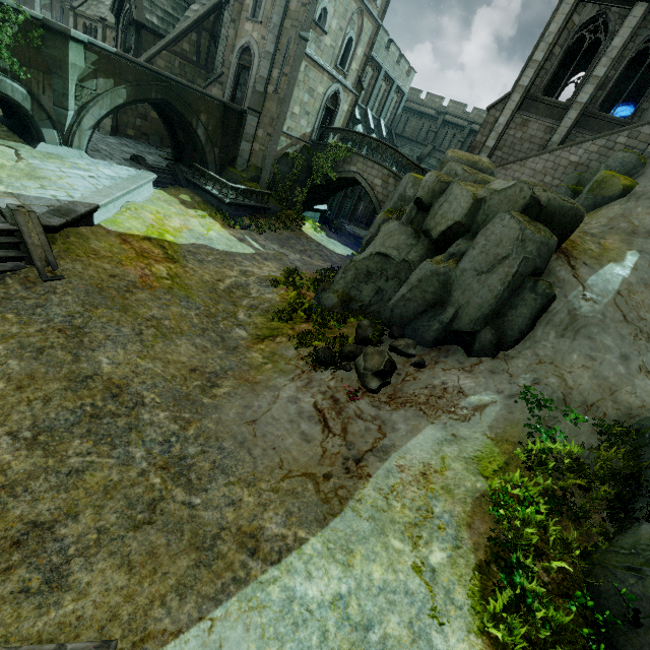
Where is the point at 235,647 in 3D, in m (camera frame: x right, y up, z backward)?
(-1.16, -4.15, -4.18)

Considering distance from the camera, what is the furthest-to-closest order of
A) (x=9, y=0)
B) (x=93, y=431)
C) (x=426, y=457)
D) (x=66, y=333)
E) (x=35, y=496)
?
(x=9, y=0), (x=66, y=333), (x=426, y=457), (x=93, y=431), (x=35, y=496)

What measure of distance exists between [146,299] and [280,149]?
17588 millimetres

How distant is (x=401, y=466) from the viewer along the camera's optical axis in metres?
6.77

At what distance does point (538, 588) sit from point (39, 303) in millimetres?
11717

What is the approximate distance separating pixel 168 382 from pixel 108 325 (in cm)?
225

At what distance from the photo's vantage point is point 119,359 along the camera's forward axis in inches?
299

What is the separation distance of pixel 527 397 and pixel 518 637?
463 cm

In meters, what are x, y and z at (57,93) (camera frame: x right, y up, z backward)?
(-11.87, 10.25, -14.41)

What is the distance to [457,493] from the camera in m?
6.34

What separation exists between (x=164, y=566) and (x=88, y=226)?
1192 centimetres

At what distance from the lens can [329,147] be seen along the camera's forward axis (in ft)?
78.2

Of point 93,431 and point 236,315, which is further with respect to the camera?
point 236,315

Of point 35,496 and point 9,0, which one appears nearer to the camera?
point 35,496

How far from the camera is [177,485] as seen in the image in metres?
5.96

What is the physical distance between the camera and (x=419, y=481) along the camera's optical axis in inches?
256

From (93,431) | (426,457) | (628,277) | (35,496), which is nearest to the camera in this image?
(35,496)

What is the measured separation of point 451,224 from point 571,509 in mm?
8158

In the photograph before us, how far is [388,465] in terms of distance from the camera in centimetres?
680

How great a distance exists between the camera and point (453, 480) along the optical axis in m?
6.52

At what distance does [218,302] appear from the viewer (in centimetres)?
1241

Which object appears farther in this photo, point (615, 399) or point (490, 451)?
point (615, 399)

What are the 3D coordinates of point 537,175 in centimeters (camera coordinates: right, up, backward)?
(1204, 848, -1839)
